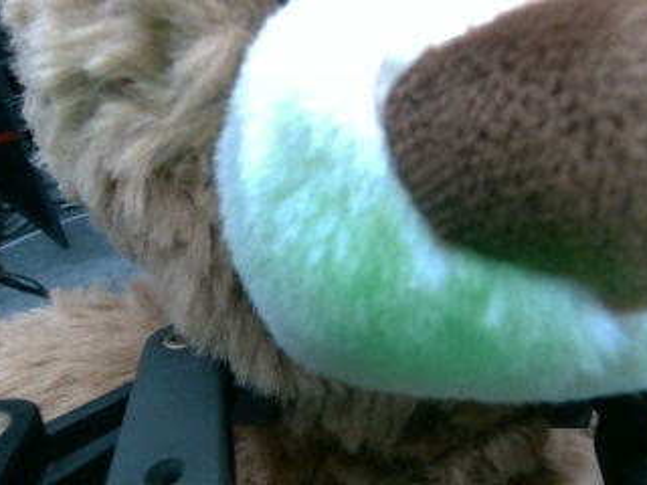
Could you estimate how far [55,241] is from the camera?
5.428 feet

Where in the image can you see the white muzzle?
(332, 253)

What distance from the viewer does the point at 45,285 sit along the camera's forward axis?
62.22 inches

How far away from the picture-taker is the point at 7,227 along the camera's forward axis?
73.16 inches

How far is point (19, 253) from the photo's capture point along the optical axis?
1726mm

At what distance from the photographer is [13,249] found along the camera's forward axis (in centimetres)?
174.0

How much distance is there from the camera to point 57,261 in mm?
1688
